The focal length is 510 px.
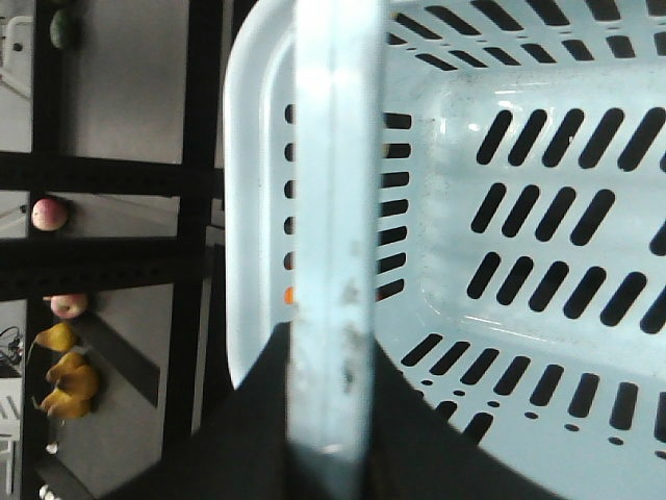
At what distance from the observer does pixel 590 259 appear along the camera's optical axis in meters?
0.28

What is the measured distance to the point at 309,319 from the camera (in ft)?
0.26

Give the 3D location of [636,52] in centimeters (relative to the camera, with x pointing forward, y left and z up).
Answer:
(21.5, -12.9, 7.2)

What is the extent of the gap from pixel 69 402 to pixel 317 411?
135.4 centimetres

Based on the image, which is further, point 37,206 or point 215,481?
point 37,206

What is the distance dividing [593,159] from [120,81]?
107.6 centimetres

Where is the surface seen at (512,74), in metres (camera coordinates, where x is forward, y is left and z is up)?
(0.255, -0.093, 0.075)

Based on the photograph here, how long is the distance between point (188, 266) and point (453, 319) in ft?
1.86

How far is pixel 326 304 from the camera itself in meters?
0.08

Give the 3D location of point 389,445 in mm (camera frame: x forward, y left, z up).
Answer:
(71, -9, -30)

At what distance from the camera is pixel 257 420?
0.253 ft

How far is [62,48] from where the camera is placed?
4.185ft

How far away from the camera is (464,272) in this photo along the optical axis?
309 millimetres

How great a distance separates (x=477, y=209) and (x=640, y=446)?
138 millimetres

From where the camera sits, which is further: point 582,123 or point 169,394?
point 169,394

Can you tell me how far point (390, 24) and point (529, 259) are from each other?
16.0 centimetres

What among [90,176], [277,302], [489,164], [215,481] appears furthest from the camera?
[90,176]

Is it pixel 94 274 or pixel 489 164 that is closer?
pixel 489 164

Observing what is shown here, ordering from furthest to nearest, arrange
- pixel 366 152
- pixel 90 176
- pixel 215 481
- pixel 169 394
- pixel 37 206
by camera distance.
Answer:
pixel 37 206, pixel 169 394, pixel 90 176, pixel 366 152, pixel 215 481

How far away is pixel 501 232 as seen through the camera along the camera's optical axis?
30.0 centimetres

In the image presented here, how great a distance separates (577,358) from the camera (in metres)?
0.28

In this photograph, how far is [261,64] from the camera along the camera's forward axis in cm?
19.6

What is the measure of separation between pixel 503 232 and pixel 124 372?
0.97 metres
